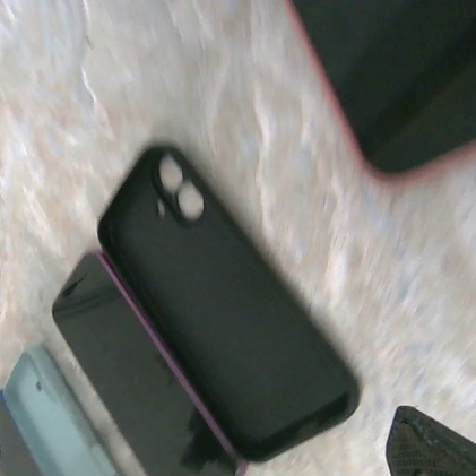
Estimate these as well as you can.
jaws-to-phone seen at [187, 457] translation ... 0.00 meters to the left / 0.12 meters down / 0.09 meters forward
